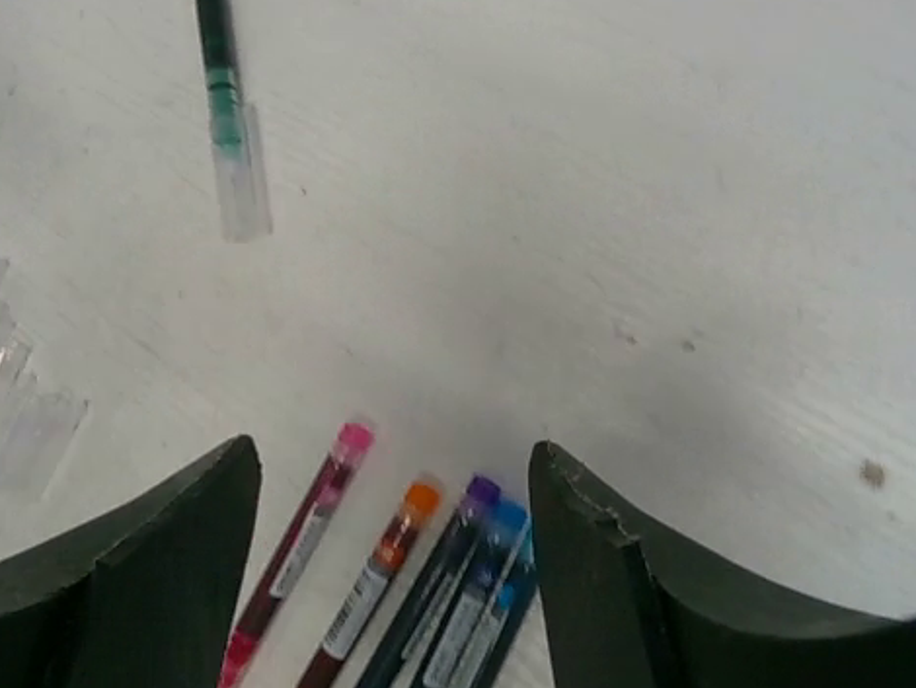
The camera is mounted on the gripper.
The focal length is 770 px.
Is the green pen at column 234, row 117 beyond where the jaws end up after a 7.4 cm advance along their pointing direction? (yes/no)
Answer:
yes
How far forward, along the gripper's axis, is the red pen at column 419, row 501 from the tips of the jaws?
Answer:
about 3.1 cm
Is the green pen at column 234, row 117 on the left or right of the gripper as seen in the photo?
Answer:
left
